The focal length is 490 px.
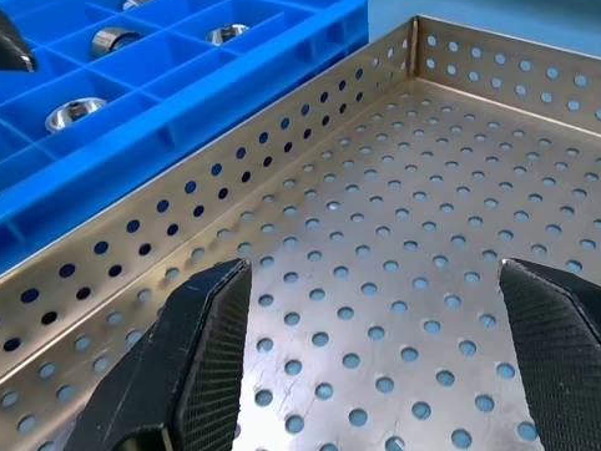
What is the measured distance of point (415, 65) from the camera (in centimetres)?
31.6

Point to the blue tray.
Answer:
(238, 35)

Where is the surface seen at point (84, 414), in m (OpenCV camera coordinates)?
(-0.028, 0.024, 0.064)

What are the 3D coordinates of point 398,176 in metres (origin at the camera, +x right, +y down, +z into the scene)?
(0.050, -0.025, 0.252)

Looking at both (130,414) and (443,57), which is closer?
(130,414)

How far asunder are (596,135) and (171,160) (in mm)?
219

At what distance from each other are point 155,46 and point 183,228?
0.148 meters

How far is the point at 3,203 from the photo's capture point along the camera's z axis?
6.85 inches

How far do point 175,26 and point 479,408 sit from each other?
0.283 meters

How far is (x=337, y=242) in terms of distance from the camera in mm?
224

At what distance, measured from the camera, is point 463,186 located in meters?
0.240

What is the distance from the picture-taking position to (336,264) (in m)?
0.214

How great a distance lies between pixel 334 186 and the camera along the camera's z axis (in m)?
0.252

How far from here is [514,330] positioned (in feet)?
0.309

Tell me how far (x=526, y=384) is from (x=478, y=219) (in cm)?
14.5

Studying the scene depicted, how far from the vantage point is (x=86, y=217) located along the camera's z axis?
0.641 ft

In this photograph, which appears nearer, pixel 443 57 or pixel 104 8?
pixel 443 57

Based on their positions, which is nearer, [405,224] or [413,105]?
[405,224]
